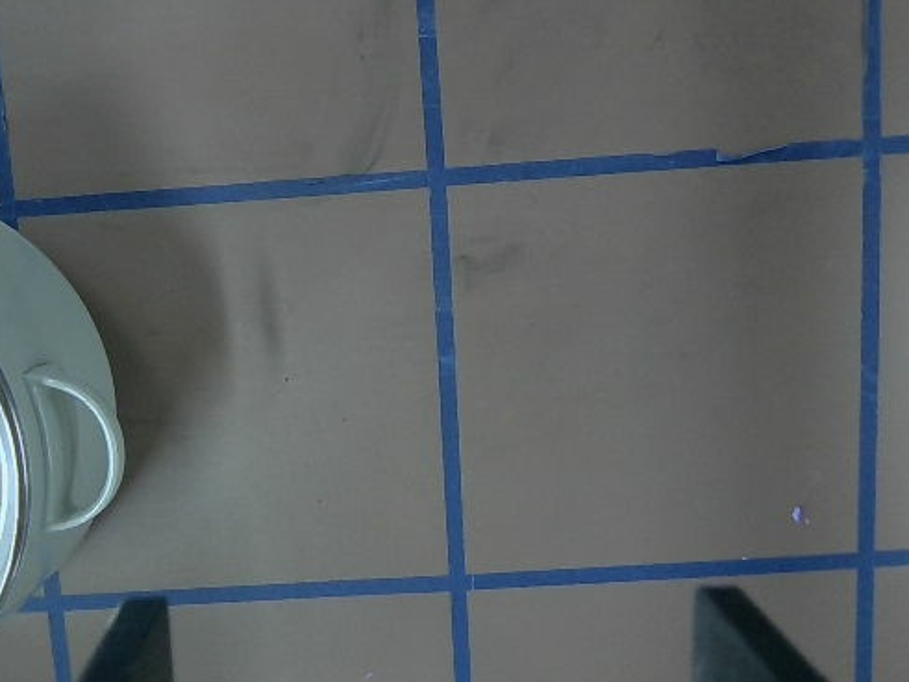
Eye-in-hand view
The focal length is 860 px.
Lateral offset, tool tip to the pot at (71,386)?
left 138 mm
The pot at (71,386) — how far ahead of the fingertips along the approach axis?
210 mm
